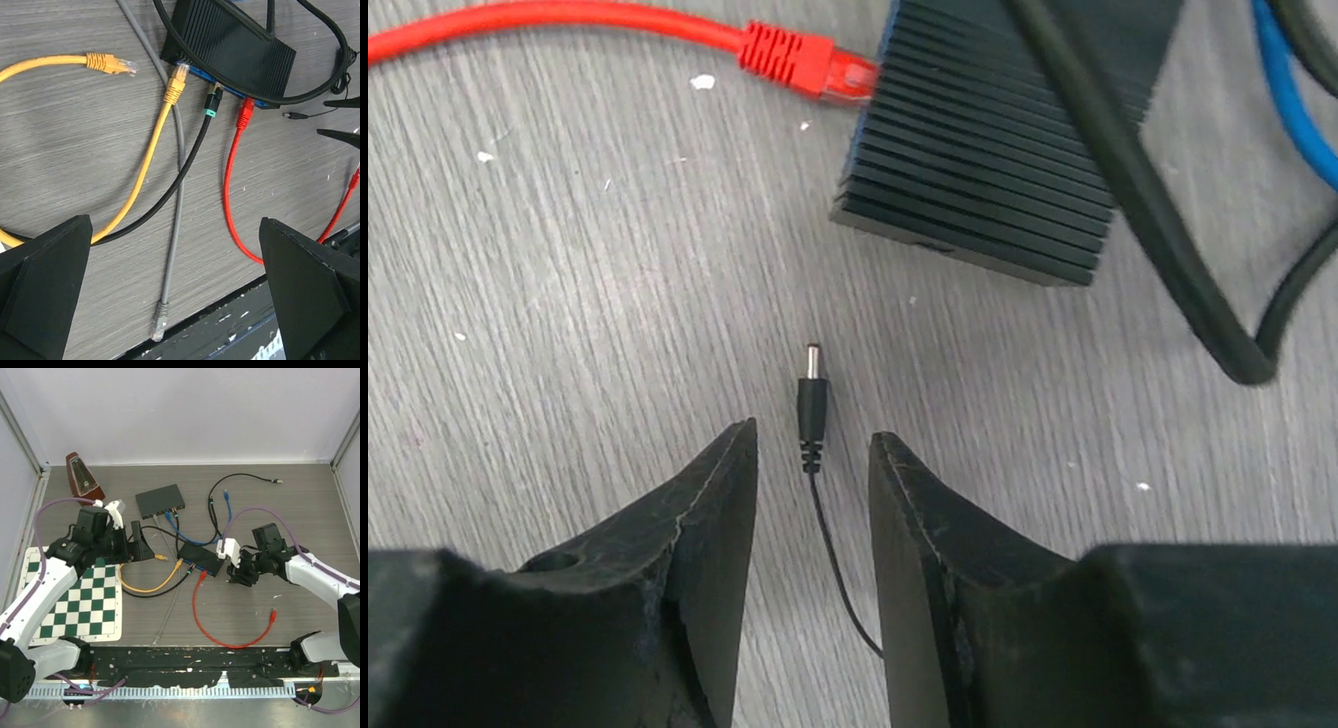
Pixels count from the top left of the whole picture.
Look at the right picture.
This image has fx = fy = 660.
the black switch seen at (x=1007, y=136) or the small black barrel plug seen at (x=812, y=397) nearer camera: black switch
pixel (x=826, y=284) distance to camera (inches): 7.3
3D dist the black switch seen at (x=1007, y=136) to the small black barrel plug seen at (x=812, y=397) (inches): 3.3
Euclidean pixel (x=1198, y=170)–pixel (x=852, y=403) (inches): 4.7
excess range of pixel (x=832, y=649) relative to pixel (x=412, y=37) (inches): 1.7
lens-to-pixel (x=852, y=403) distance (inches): 7.6
